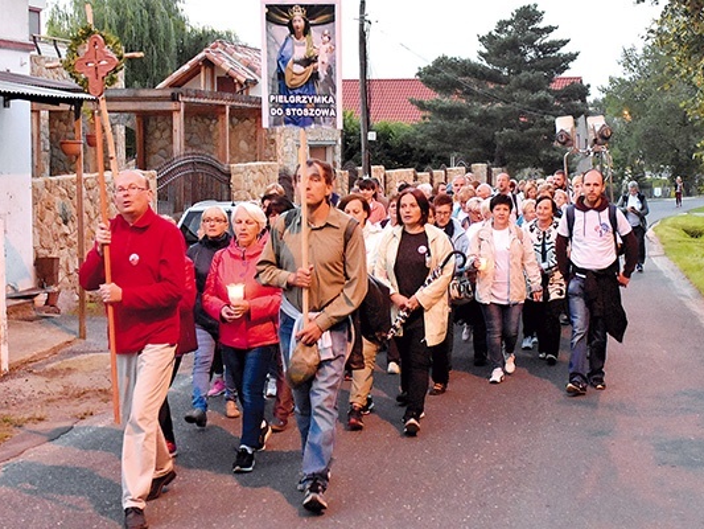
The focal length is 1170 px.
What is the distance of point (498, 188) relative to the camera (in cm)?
1698

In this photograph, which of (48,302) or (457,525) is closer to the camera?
(457,525)

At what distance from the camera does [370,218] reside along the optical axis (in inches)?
493

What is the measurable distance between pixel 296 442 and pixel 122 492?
74.0 inches

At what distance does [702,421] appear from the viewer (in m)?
9.25

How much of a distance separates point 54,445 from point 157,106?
21.9 m

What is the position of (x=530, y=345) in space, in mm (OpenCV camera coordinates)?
(1994, 908, 13075)

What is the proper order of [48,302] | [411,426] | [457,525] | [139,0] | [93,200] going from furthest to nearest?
[139,0] > [93,200] > [48,302] > [411,426] > [457,525]

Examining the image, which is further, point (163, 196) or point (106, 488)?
point (163, 196)

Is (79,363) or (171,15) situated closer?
(79,363)

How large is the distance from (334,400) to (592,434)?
2.67 m

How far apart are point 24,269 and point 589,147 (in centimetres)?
1192

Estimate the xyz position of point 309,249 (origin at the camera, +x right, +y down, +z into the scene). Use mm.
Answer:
(-254, -91, 7020)

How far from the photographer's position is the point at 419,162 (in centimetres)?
5740

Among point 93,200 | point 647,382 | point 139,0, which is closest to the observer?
point 647,382

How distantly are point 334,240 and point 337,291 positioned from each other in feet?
1.01

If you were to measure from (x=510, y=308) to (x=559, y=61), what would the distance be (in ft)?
160

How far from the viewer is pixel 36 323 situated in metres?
14.9

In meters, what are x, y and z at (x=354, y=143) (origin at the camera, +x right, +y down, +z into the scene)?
(0.12, -5.29, 51.19)

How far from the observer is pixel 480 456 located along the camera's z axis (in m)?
8.12

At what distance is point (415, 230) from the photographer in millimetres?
9468

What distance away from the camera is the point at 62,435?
901 cm

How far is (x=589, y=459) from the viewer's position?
8.01m
